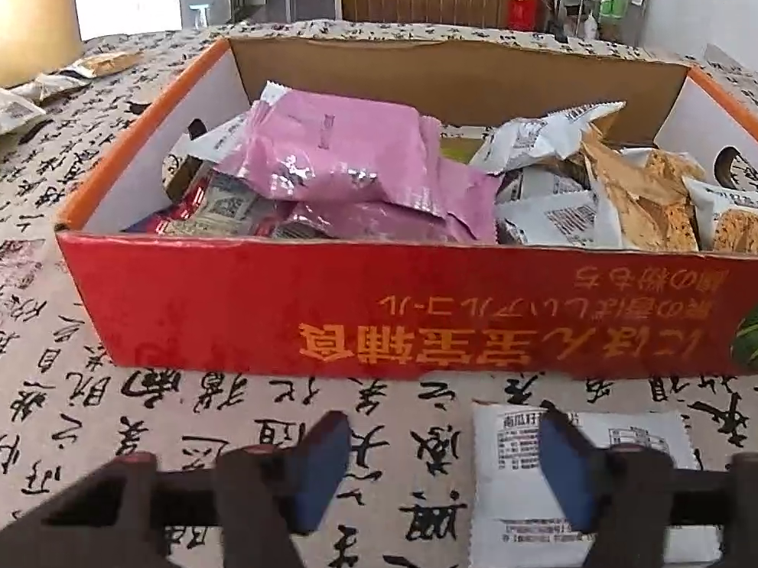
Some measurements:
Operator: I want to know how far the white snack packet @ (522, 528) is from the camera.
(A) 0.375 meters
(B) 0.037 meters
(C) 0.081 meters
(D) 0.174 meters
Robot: D
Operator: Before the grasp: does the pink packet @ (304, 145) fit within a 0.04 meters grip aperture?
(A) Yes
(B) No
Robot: B
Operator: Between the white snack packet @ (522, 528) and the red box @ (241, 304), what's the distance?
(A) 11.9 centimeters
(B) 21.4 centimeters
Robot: A
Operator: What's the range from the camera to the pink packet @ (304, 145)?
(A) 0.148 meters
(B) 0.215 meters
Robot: B
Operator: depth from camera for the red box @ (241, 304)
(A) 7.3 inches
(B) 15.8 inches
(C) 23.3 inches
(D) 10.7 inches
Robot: A
